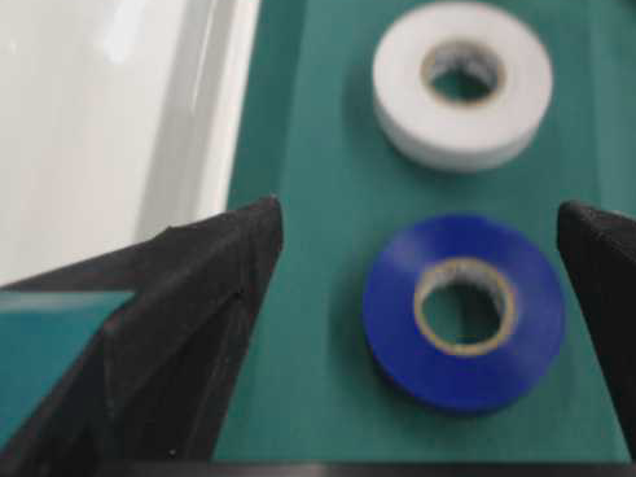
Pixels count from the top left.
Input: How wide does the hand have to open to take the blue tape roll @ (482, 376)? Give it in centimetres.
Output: 7.3 centimetres
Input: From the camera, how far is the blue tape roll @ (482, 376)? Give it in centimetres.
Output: 28.9 centimetres
